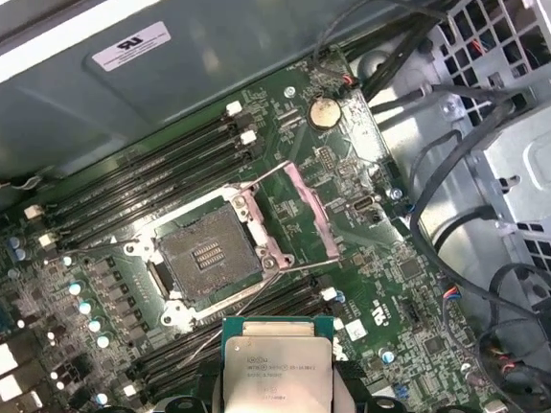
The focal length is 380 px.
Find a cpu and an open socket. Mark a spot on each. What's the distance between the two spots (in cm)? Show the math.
Cpu: pixel (275, 392), depth ≈ 14.5 cm
Open socket: pixel (208, 257), depth ≈ 26.3 cm
Difference across the image ≈ 5.9 cm
Depth difference = 26.3 − 14.5 = 11.8 cm
Distance = √(difference across the image² + depth difference²) = √(5.9² + 11.8²) = 13.2 cm
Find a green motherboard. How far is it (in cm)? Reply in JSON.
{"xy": [352, 245], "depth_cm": 26.6}
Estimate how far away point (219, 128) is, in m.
0.258
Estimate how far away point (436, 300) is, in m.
0.269
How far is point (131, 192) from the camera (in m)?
0.262
